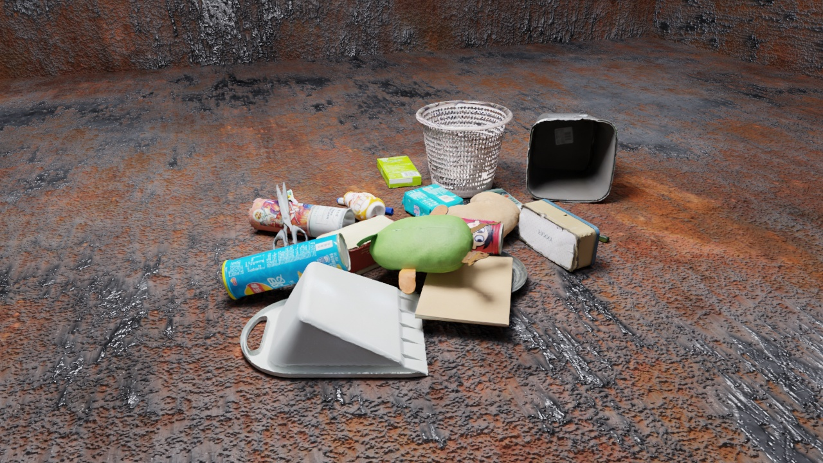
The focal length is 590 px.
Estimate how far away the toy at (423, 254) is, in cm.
104.4
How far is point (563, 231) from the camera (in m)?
1.12
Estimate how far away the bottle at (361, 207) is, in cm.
130.9
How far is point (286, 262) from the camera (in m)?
0.99
